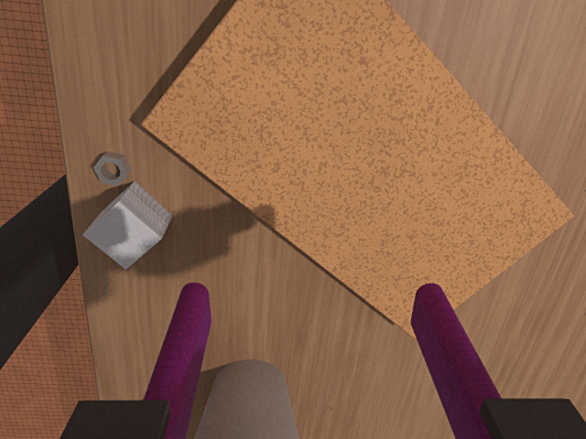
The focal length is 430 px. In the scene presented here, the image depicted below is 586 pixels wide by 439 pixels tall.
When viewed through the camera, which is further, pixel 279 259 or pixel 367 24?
pixel 279 259

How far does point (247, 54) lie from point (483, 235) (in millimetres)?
166

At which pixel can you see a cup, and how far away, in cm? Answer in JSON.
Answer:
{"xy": [248, 404], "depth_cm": 27.3}

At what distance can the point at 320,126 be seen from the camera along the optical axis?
0.719 ft

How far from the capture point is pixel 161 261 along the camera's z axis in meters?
0.277

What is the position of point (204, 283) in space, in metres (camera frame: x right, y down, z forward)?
(-0.058, 0.042, 0.285)

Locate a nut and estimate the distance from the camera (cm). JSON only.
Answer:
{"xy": [108, 176], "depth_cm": 24.5}

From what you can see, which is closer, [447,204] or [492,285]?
[447,204]

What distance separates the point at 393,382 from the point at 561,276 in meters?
0.143

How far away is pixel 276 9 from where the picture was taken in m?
0.195

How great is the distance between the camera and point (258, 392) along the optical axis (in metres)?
0.285

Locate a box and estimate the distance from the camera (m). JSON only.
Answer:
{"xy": [357, 149], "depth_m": 0.225}

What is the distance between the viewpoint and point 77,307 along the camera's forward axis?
1.394 meters

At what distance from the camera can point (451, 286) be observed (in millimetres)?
267

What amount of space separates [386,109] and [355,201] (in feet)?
0.170

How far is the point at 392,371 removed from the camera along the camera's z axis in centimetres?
32.9

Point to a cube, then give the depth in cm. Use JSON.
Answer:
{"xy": [129, 226], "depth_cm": 23.2}

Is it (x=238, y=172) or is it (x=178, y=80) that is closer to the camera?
(x=178, y=80)

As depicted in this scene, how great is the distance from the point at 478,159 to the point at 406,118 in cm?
4.7

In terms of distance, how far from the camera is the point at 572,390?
1.139 ft

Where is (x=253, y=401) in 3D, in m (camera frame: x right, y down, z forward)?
(-0.025, 0.116, 0.275)
